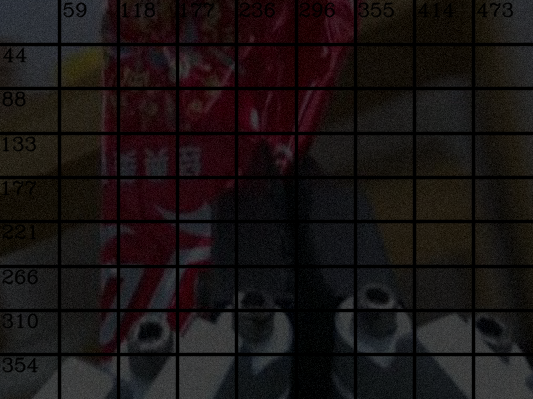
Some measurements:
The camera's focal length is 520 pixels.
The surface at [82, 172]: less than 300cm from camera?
yes
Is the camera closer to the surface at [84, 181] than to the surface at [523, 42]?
no
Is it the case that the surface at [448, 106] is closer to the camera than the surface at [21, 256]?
yes
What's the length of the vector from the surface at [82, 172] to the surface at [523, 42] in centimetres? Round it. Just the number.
106
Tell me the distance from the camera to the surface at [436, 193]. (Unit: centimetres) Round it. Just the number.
74
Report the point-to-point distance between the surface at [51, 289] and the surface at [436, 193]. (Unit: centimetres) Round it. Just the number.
116
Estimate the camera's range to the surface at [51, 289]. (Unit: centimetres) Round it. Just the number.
148
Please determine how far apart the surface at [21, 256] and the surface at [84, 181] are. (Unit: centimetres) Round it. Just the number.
33
